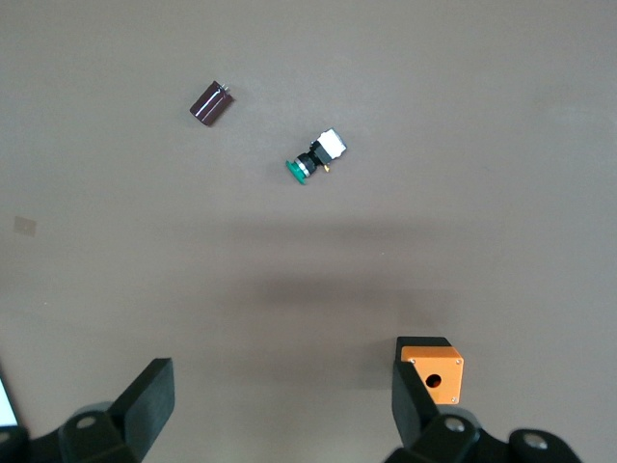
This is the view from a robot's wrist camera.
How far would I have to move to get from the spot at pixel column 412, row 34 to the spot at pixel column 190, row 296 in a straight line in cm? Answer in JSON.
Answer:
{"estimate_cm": 47.5}
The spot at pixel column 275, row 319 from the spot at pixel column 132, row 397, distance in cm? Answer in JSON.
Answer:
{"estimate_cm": 44.5}
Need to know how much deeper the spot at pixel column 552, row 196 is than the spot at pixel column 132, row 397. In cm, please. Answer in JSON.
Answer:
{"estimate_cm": 40.8}
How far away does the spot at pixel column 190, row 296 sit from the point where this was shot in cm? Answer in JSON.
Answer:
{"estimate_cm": 54.9}
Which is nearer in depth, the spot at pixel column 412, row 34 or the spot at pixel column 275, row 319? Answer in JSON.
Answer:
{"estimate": "spot at pixel column 412, row 34"}
